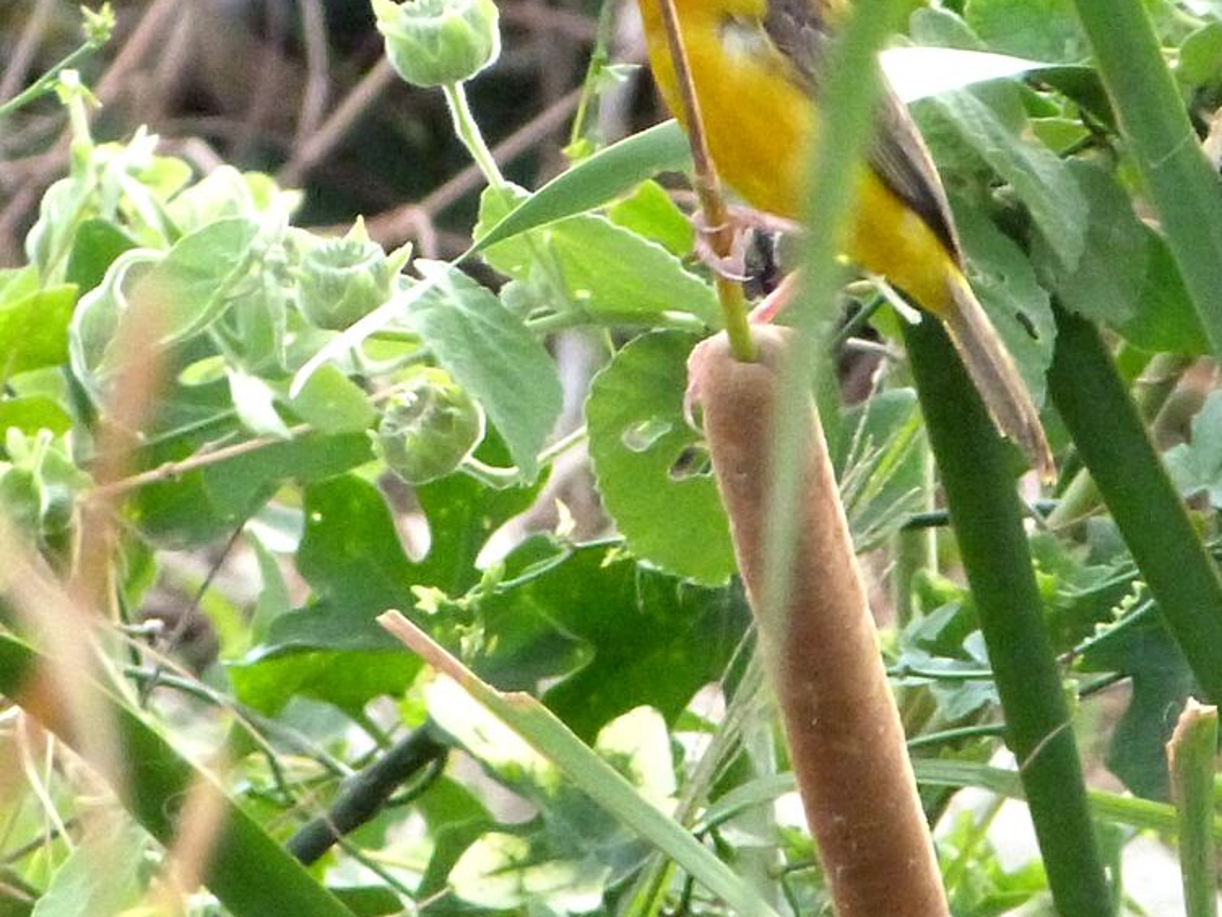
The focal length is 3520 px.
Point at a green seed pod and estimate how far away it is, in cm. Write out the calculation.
Pixel: (437, 33)
Edge pixels: (381, 33), (496, 33)
Size in the image = 496 - 381 = 115 px
True size ≈ 2.3 cm
Distance = focal length · true size / size in the image = 3520 · 2.3 / 115 = 70.4 cm
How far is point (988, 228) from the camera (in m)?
0.68
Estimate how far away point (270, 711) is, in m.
0.78
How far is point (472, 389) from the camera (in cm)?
66.4
